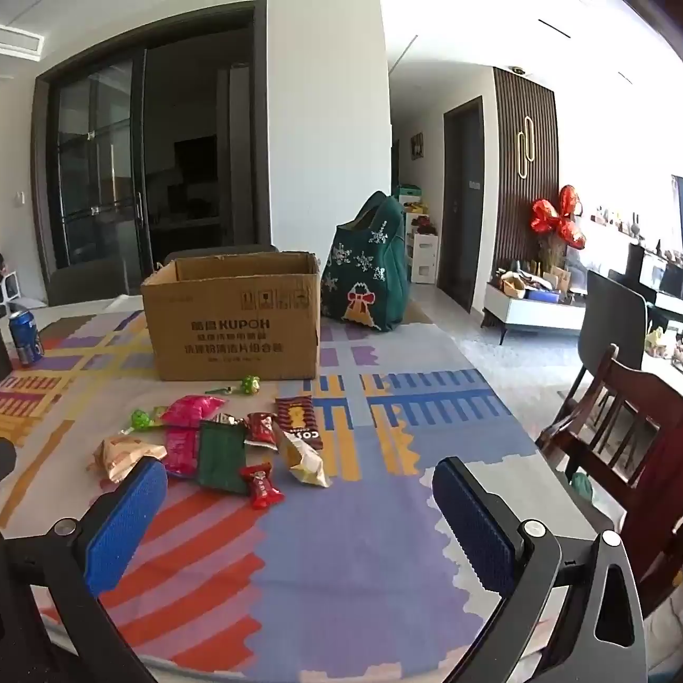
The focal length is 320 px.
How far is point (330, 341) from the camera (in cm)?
55.6
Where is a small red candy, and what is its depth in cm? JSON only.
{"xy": [264, 494], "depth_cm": 26.8}
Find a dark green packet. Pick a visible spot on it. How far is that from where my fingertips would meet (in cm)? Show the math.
Where the fingertips would meet: pixel (302, 451), depth ≈ 12.9 cm
Dark green packet: pixel (220, 442), depth ≈ 32.0 cm
Ahead = object depth − fingertip depth = 32.0 − 12.9 = 19.1 cm
Right of the fingertips ≈ -8.3 cm
Down from the fingertips ≈ 4.6 cm
Total distance = √(ahead² + right² + down²) = √(19.1² + (-8.3)² + 4.6²) = 21.3 cm
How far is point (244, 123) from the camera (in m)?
1.36
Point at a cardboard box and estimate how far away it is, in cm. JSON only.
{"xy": [235, 316], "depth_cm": 39.9}
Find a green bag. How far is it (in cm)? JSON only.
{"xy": [363, 278], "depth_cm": 55.3}
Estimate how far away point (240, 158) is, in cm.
147.5
